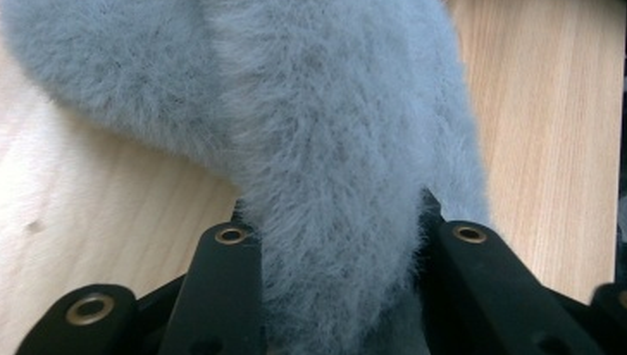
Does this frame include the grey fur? yes
